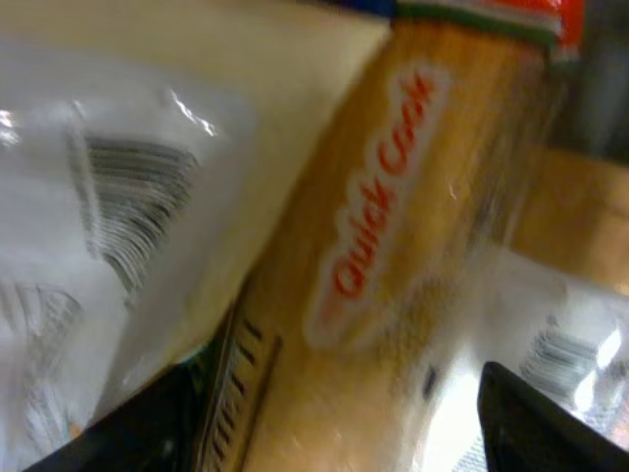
As the wrist camera sees it, which direction, right or left, takes the gripper away from contact with the printed barcode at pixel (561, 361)? -> left
After a quarter turn clockwise of the image, which of the printed barcode or the copper-coloured cap at pixel (613, 222) lies closer to the left edge? -> the printed barcode
